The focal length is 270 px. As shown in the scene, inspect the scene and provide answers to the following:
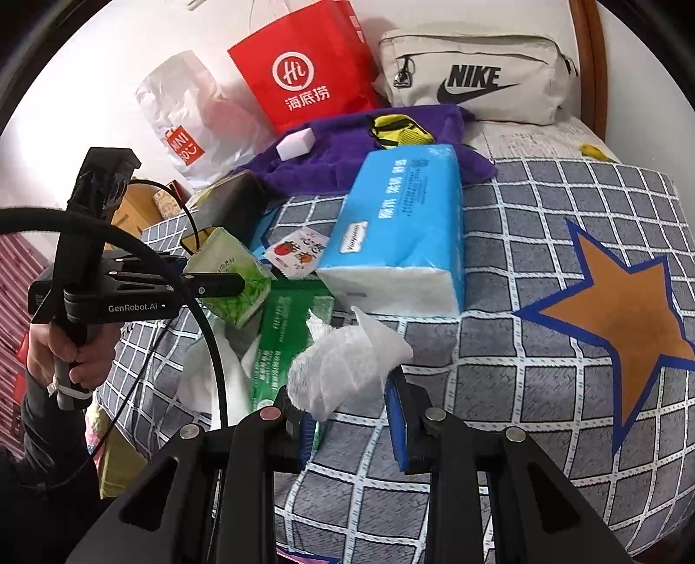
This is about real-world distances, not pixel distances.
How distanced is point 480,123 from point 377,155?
0.252 m

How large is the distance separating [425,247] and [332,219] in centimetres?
16.3

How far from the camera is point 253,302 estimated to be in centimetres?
20.4

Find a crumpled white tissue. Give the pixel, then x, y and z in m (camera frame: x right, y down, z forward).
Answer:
(343, 367), at (-0.003, 0.026, 0.094)

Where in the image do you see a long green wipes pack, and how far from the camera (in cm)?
(282,343), 18.3 cm

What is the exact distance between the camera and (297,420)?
77 mm

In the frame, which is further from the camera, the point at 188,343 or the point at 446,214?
the point at 188,343

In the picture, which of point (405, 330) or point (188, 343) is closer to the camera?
point (405, 330)

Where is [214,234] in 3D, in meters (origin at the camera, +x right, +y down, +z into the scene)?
(-0.114, -0.049, 0.194)

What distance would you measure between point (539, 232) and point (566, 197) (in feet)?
0.221

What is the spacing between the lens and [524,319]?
0.497 feet

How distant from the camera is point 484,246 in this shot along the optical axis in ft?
0.650

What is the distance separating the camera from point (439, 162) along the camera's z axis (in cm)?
18.9

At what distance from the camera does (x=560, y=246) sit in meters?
0.175

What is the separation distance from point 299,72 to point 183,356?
0.489 m

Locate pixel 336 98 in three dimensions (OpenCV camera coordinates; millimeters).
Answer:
(-31, -356, 388)

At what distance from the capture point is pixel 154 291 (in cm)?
12.4

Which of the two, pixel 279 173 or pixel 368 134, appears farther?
pixel 368 134

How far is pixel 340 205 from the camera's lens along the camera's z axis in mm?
297
